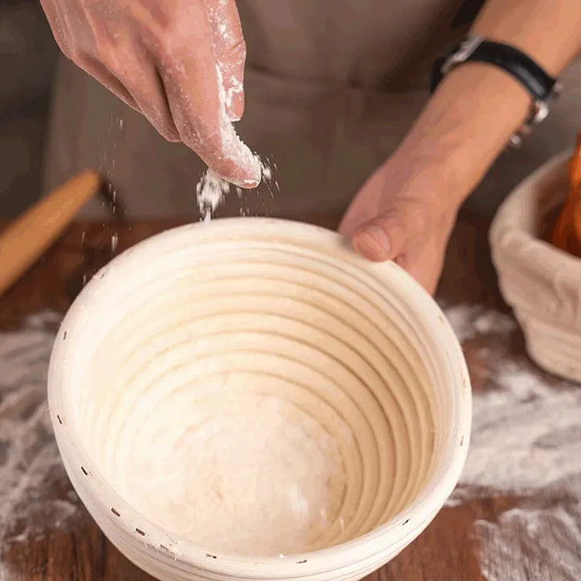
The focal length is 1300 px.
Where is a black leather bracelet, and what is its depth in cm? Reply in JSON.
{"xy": [508, 65], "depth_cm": 73.7}
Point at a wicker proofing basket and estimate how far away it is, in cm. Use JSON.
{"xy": [285, 357], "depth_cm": 68.6}
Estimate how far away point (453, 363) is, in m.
0.60
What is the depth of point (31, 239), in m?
0.72
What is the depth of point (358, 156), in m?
0.90
